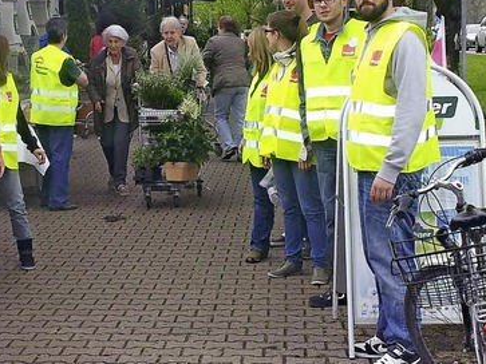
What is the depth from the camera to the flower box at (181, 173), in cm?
1100.8
